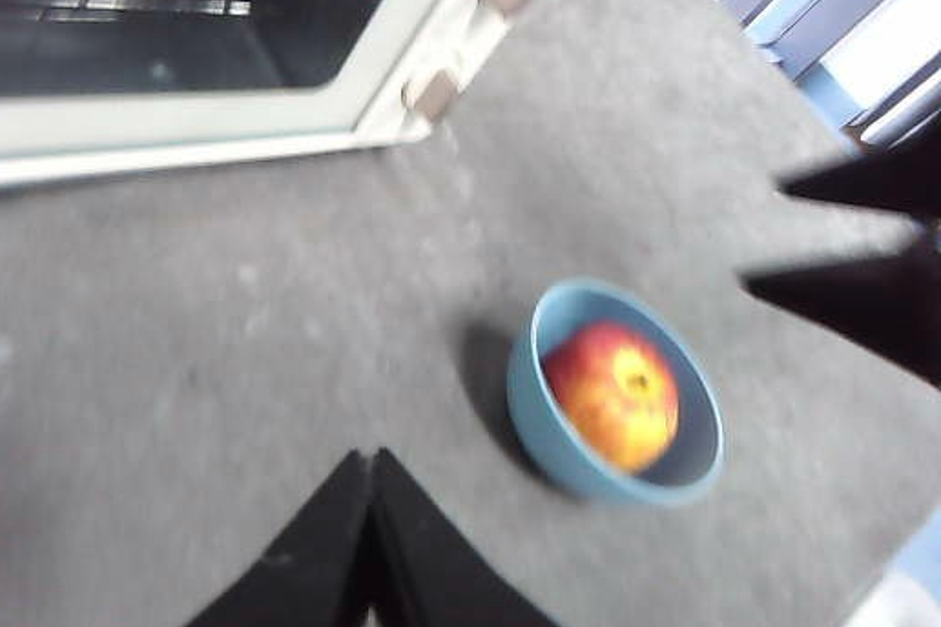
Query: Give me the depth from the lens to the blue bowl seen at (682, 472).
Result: approx. 427 mm
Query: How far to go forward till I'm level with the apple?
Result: approx. 267 mm
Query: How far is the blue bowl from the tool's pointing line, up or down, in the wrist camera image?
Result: down: 175 mm
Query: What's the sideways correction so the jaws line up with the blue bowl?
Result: right: 159 mm
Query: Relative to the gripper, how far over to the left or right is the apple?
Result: right: 117 mm
